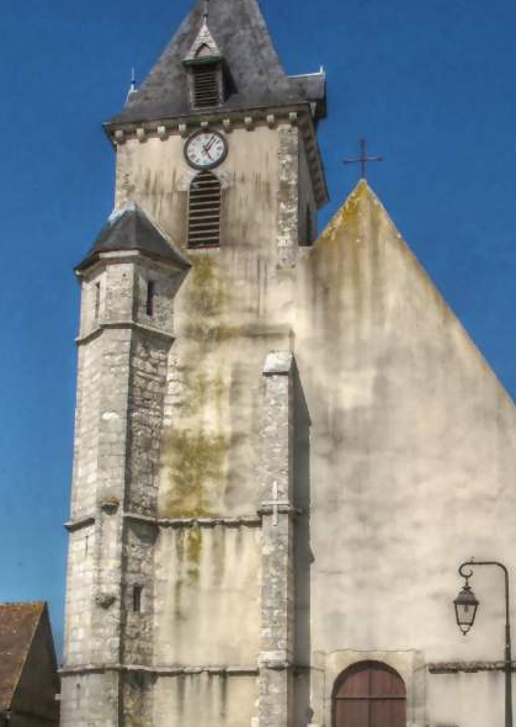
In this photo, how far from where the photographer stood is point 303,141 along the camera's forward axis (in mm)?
31829

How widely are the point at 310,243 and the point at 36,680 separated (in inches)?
509

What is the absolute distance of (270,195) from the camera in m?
30.9

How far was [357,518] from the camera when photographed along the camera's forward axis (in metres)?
27.9

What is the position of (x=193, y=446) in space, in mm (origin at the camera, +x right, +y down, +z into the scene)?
(-1402, 1820, 28929)

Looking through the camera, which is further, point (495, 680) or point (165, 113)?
point (165, 113)

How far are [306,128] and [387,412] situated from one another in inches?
295

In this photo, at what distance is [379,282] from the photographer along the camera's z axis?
96.6 feet

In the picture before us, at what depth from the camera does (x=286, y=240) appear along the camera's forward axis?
30.3m

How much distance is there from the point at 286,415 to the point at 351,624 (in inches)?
179

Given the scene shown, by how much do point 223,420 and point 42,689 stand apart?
963 cm

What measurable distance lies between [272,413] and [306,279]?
3.52 m

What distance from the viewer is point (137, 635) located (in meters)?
27.5

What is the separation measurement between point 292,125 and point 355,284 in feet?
14.4

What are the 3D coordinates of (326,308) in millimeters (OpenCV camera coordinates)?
(1540, -1223, 29539)

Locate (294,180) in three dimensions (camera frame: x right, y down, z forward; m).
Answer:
(0.86, -4.24, 30.73)

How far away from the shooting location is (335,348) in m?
29.2

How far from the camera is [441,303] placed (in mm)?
29013

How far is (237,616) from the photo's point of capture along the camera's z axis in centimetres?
2760

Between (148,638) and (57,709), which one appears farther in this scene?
(57,709)
